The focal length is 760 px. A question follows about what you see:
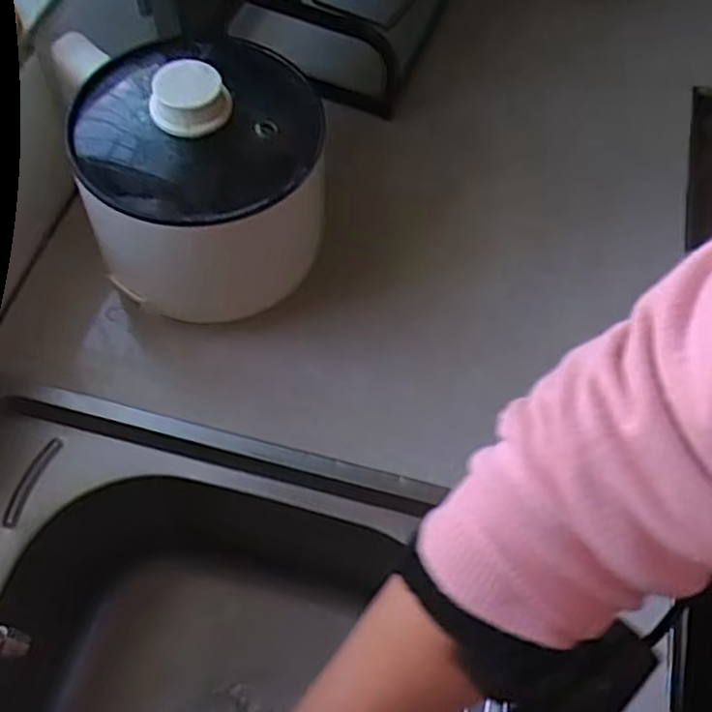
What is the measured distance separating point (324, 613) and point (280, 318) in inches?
10.17

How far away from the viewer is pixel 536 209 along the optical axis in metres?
0.682

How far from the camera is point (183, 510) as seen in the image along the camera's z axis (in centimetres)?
62.3

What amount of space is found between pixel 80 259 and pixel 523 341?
33.9 cm

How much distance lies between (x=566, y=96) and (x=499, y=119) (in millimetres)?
102

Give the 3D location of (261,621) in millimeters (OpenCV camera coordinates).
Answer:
(-79, 222, 636)

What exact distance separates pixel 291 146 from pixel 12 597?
1.320 ft

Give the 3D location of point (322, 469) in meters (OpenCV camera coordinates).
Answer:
(-0.023, 0.079, 0.529)

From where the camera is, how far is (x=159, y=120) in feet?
1.568

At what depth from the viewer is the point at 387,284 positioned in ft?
1.970

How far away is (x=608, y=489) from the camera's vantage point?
0.254m

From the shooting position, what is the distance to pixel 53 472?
528mm

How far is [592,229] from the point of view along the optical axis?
0.669 meters

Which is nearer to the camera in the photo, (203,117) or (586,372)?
(586,372)

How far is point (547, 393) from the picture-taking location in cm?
28.3

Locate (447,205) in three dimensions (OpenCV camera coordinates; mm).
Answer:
(80, -131, 663)

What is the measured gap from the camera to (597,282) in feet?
2.060

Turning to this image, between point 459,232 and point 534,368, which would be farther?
point 459,232

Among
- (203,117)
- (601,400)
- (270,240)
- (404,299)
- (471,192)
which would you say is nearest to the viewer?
(601,400)

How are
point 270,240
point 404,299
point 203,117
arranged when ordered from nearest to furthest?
point 203,117 < point 270,240 < point 404,299

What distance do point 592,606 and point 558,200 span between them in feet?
1.573

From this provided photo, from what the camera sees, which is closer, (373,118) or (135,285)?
(135,285)

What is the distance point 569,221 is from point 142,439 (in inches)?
16.05
